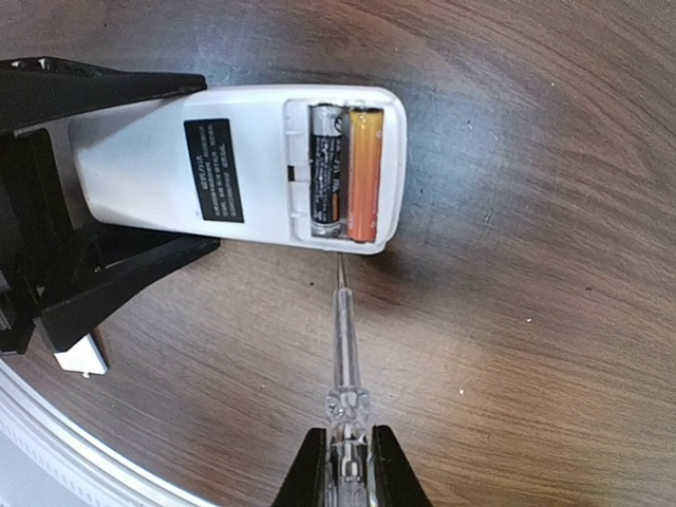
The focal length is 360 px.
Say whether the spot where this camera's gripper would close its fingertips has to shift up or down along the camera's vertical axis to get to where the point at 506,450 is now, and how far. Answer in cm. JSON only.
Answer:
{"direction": "down", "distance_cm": 4.6}

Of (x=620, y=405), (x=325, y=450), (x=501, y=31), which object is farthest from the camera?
(x=620, y=405)

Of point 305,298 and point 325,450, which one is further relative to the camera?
point 305,298

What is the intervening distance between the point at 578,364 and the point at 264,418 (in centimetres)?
15.2

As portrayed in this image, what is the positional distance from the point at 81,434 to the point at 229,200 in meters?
0.239

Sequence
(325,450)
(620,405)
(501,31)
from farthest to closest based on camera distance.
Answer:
1. (620,405)
2. (501,31)
3. (325,450)

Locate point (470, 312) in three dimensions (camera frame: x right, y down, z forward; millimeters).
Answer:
(50, 24, 134)

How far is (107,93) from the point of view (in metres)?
0.081

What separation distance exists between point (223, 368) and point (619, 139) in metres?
0.201

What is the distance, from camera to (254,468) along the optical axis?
6.78 inches

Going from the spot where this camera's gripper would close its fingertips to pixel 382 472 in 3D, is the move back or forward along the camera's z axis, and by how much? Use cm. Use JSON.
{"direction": "back", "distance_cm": 2.7}

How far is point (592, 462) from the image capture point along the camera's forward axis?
14.4 centimetres

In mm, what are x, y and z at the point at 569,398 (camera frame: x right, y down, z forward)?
(108, 70, 137)

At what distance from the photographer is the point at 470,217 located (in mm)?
126

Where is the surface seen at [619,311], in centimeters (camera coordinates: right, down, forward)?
(12.3, 2.6, 12.5)

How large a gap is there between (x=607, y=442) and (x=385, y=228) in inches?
6.93

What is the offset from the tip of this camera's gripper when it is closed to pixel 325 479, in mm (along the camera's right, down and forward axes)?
(-5, -7, -27)

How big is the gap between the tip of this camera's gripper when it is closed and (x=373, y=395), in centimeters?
5.9

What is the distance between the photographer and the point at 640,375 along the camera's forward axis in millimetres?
130

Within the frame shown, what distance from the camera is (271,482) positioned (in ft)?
0.568

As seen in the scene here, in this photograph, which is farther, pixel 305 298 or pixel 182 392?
pixel 182 392

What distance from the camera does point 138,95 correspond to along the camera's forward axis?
8.8 centimetres

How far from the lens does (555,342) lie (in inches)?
5.21

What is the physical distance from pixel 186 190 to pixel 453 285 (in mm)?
104

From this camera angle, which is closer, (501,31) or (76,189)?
(501,31)

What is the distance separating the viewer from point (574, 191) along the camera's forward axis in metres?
0.118

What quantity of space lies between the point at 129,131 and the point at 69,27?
0.368 ft
